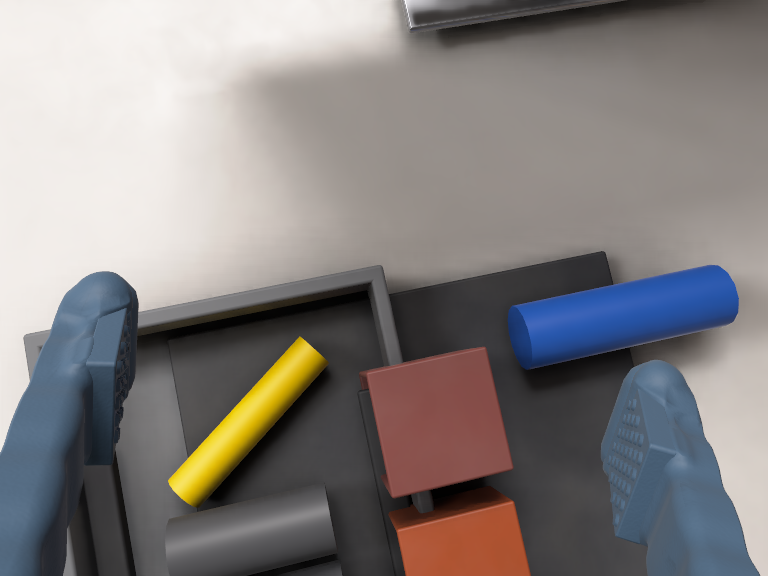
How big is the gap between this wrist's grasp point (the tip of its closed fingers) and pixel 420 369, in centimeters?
14.1

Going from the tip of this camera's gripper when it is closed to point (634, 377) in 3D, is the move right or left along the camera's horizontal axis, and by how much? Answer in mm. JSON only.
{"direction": "right", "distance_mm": 64}

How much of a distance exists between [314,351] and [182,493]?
9.7 centimetres

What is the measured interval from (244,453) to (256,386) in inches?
1.38

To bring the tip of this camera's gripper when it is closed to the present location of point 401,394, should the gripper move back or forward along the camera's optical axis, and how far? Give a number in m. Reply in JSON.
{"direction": "forward", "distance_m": 0.137}

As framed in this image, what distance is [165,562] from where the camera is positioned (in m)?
0.353

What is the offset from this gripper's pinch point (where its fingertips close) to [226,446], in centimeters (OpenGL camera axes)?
(-8.0, -6.0, -16.3)

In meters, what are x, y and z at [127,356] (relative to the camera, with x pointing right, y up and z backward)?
(-0.063, -0.017, -0.161)

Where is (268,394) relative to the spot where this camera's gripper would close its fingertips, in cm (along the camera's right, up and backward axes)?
(-5.9, -3.4, -16.8)

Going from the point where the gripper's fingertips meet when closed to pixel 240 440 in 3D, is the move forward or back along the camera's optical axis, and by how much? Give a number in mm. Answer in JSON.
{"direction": "forward", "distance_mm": 164}

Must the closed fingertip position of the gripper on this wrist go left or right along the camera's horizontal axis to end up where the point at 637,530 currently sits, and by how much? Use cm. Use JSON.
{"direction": "right", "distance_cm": 5.7}

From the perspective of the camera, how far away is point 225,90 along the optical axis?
0.396 m

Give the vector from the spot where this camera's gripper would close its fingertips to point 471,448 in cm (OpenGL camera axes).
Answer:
(4.2, -5.4, -13.7)

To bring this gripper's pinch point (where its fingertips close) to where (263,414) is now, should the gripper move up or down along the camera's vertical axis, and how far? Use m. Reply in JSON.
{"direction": "down", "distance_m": 0.044}

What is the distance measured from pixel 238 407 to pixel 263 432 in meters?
0.019

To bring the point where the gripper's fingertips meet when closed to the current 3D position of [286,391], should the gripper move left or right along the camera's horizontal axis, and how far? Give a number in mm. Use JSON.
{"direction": "left", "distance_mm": 50}

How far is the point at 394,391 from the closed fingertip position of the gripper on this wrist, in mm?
140

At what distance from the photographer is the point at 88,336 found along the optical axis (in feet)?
0.459

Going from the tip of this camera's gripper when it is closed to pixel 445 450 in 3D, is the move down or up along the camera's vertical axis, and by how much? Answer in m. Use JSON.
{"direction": "down", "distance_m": 0.055}

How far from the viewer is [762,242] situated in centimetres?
41.7
